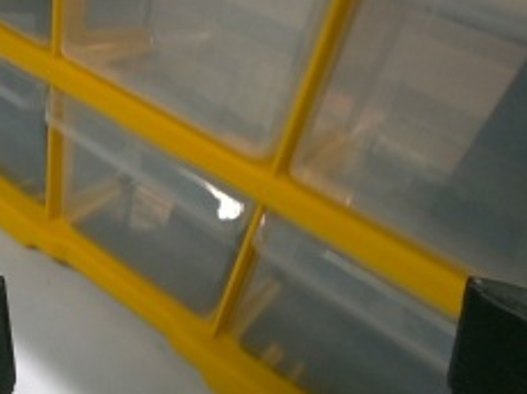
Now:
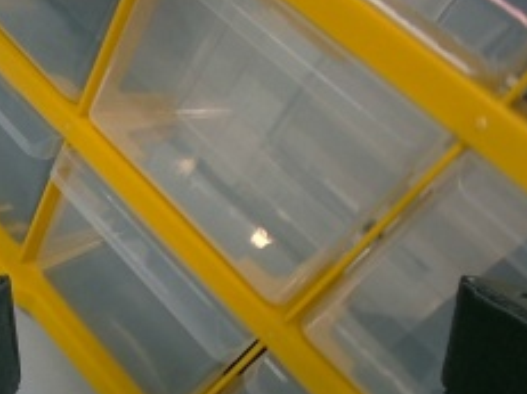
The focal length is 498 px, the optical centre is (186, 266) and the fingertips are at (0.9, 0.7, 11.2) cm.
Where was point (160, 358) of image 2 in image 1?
[187, 267]
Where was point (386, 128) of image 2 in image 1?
out of view
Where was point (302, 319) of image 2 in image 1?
[289, 166]
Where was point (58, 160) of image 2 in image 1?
[49, 105]
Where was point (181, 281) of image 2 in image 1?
[175, 173]
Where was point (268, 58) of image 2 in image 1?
out of view
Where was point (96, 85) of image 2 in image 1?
[60, 24]
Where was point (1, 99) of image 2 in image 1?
out of view
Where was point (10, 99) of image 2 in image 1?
out of view
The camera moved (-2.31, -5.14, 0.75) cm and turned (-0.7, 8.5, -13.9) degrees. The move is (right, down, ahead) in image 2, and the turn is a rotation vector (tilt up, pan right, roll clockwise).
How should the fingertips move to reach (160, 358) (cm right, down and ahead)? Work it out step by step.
In image 1: (187, 267)
Lens distortion: small
Without the rotation = (187, 267) rotated by (0.7, -8.5, 13.9) degrees = (114, 252)
Disparity in y = 252 − 358 = -106 px
Pixels from centre = 252 − 266 = -14 px
Depth = (focal length × move down − pixels from centre × move ahead) / disparity = (498 × (-5.14) − (-14) × 0.75) / (-106) = (-2559.72 − (-10.5)) / (-106) = -2549.22 / (-106) = 24.0 cm
Right of the camera = (x − centre x) × depth / focal length = (160 − 186) × 24.0 / 498 = -1.3 cm
Down from the camera = (y − centre y) × depth / focal length = (358 − 266) × 24.0 / 498 = 4.4 cm
Offset = (right, down, depth) − fingertips = (-1.3, 4.4, 24.0) − (0.9, 0.7, 11.2) = (-2.2, 3.7, 12.8) cm
Between the fingers? no
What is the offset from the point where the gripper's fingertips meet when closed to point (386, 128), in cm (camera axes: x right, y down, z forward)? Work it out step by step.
In image 1: out of view, so can't triangulate
Depth ≈ 14.1 cm
Right of the camera = (x − centre x) × depth / focal length = (386 − 186) × 14.1 / 498 = 5.7 cm
Down from the camera = (y − centre y) × depth / focal length = (128 − 266) × 14.1 / 498 = -3.9 cm
Offset = (right, down, depth) − fingertips = (5.7, -3.9, 14.1) − (0.9, 0.7, 11.2) = (4.8, -4.6, 2.9) cm
Between the fingers? no
